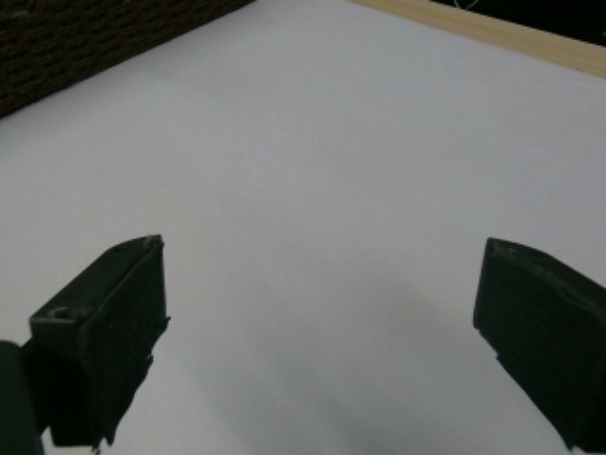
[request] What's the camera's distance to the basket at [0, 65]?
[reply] 31.1 cm
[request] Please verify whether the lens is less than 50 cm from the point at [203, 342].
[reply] Yes
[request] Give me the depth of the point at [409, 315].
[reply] 20.8 cm
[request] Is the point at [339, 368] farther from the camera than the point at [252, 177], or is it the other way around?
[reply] The point at [252, 177]
